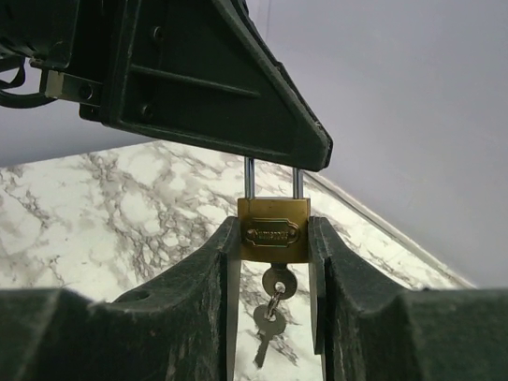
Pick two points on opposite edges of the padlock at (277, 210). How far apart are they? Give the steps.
Physical size ≈ 2.7 cm
Edge pixels: (237, 209), (308, 212)
Size in the image = sqrt((308 - 237)^2 + (212 - 209)^2) = 71 px
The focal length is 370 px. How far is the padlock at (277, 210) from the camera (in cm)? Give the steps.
Depth = focal length * physical size / size in the image = 370 * 2.7 / 71 = 14.1 cm
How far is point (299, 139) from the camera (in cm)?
14.0
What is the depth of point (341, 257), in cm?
9.9
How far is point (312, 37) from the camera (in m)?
0.766
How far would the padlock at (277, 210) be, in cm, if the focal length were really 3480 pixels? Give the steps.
Depth = focal length * physical size / size in the image = 3480 * 2.7 / 71 = 132.3 cm
